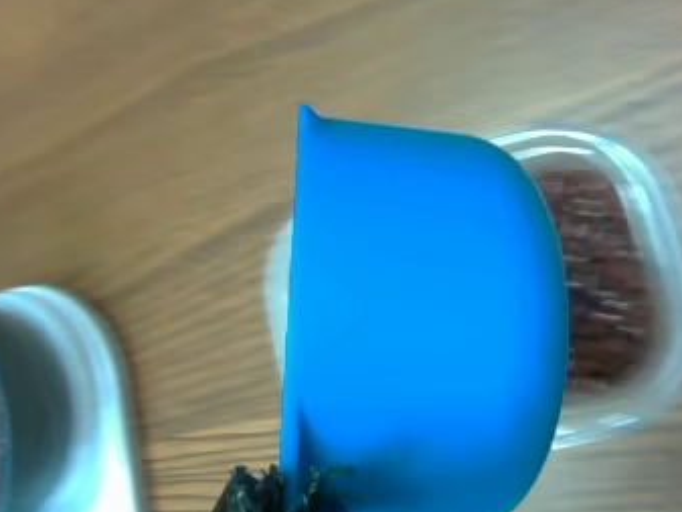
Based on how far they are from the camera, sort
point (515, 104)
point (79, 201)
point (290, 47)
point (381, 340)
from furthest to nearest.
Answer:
point (79, 201)
point (290, 47)
point (515, 104)
point (381, 340)

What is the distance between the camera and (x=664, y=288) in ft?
0.76

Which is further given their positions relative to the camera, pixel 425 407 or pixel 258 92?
pixel 258 92

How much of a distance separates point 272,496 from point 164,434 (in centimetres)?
34.0

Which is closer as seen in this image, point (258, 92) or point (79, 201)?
point (258, 92)

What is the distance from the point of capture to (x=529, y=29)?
32.6 cm

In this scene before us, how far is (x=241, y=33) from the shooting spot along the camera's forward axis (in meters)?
0.39

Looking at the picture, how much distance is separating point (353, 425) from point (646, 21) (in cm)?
28.2

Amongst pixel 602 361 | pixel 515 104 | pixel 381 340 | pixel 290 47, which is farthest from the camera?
pixel 290 47

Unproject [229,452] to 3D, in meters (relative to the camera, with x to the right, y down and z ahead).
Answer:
(-0.066, 0.115, 0.379)

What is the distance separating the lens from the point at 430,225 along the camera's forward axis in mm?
105

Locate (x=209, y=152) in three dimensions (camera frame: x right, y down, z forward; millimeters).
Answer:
(-81, -63, 398)

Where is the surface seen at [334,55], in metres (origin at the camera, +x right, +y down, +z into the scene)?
(-0.004, -0.111, 0.368)

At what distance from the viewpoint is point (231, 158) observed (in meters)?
0.39

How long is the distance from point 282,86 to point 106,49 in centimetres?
14.4

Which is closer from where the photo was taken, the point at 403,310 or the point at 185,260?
the point at 403,310

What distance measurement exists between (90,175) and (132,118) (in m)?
0.05

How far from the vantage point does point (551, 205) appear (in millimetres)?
274

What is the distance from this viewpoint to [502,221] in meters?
0.11

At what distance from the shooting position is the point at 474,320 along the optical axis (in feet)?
0.33

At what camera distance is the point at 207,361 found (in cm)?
38.9

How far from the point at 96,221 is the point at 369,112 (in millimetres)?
202

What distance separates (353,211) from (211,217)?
302mm
